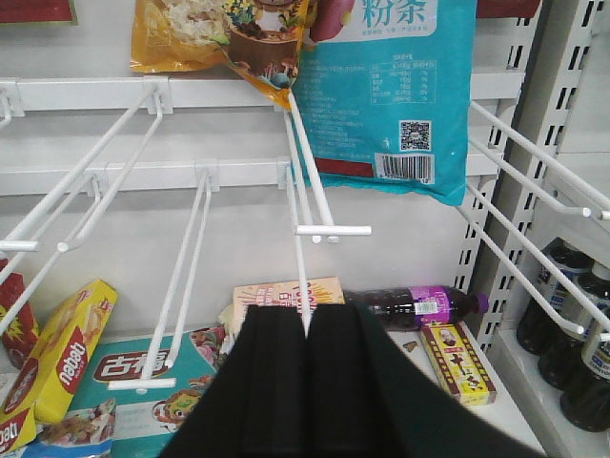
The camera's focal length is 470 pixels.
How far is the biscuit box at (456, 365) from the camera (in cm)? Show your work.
Physical size: about 11.8 cm
Edge pixels: (436, 326), (477, 404)
Size in the image = sqrt((477 - 436)^2 + (404 - 326)^2) = 88 px
Distance from the camera = focal length * physical size / size in the image = 470 * 11.8 / 88 = 63.0 cm
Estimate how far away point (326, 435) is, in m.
0.074
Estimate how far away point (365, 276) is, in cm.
68.7
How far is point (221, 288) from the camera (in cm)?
67.1
